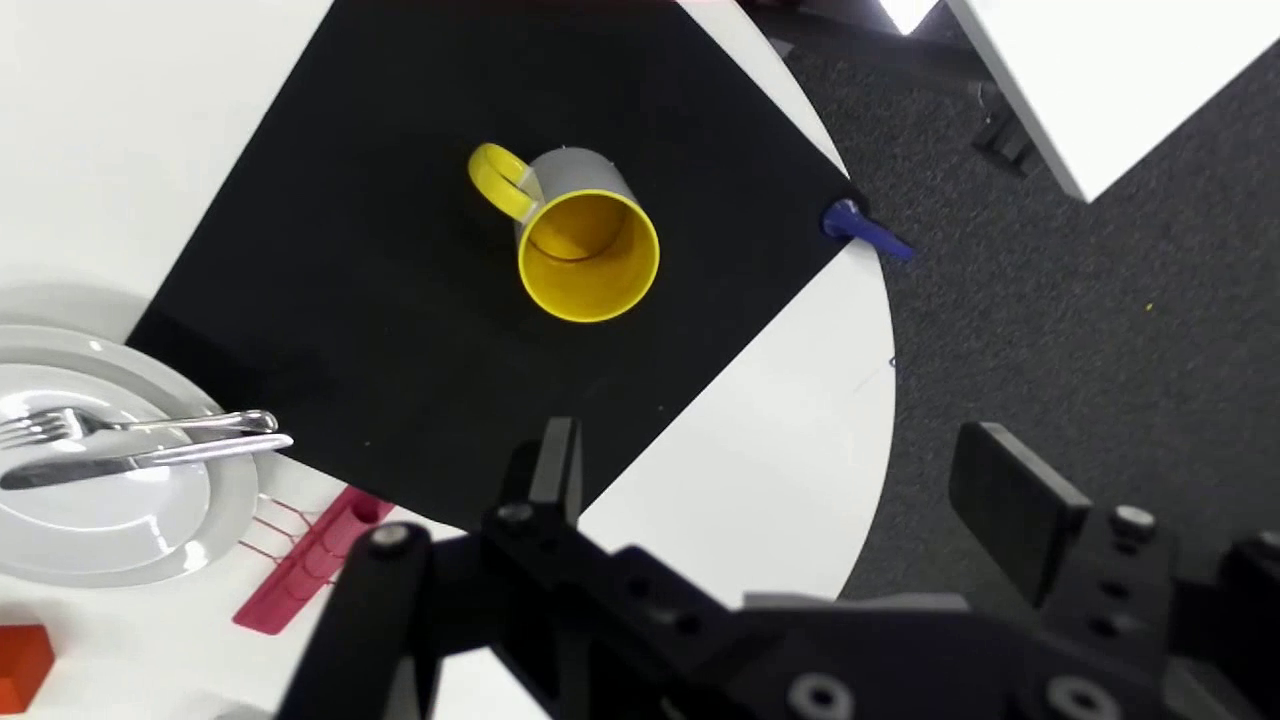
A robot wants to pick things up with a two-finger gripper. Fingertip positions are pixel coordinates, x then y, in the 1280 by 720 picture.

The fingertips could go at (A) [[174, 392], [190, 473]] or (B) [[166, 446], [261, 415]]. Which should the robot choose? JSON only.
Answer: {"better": "A", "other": "too_narrow"}

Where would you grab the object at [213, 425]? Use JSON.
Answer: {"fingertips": [[209, 389], [219, 468]]}

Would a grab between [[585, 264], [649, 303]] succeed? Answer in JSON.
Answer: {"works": true}

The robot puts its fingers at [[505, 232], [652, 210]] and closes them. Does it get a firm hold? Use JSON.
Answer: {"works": true}

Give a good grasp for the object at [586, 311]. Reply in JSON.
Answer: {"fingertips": [[511, 232], [628, 177]]}

